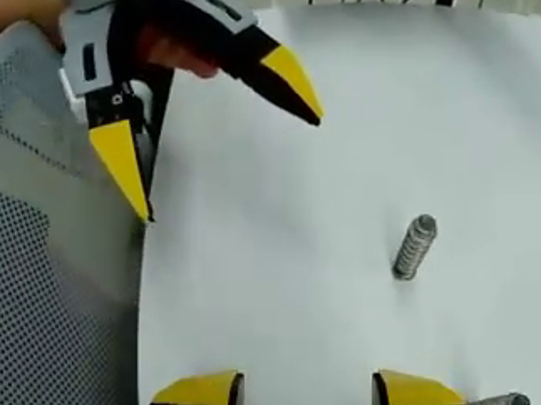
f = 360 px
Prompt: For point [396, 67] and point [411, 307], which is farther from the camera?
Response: point [396, 67]

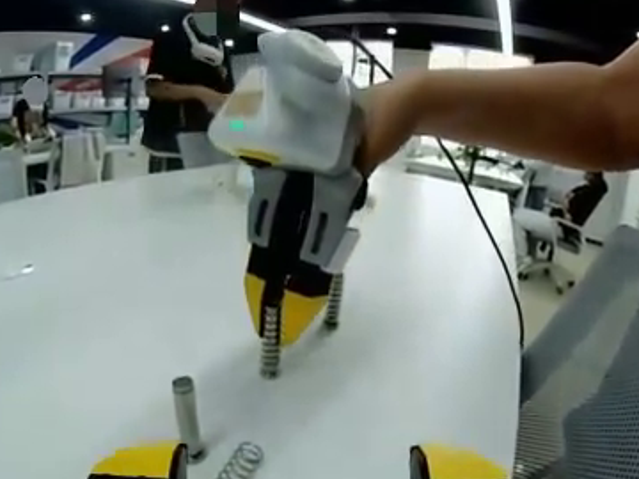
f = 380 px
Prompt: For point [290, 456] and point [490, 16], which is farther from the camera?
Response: point [490, 16]

